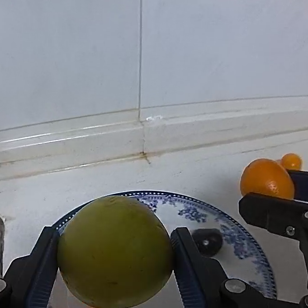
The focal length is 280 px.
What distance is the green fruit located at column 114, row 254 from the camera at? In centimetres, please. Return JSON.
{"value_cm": 9.1}

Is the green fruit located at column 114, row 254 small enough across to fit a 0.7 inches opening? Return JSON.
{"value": false}

